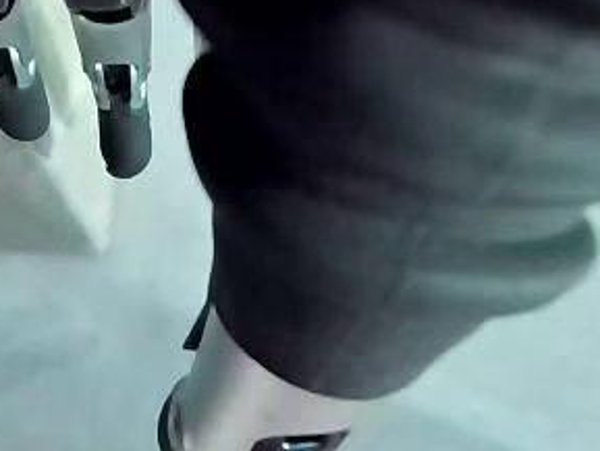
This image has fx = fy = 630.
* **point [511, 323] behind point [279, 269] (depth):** 0.13 m
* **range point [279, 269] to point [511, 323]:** 0.14 m
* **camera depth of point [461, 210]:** 0.06 m
